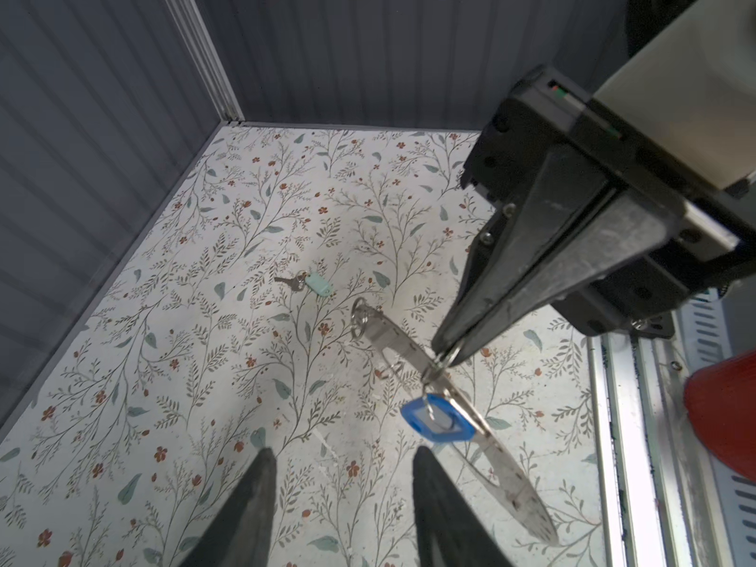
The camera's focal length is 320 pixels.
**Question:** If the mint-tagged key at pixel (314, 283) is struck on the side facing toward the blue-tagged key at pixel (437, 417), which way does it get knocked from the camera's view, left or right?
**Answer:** left

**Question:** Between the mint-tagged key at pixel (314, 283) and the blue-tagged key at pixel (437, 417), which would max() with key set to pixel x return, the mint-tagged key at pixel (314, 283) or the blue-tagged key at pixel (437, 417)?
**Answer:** the blue-tagged key

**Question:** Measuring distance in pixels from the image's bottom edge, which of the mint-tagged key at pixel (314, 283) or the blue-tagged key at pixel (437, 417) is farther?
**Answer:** the mint-tagged key

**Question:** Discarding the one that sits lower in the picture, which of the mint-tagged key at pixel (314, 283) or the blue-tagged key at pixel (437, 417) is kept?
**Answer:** the mint-tagged key

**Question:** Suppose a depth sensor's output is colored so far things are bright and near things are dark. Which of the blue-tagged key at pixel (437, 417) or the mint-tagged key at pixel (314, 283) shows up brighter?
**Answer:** the mint-tagged key

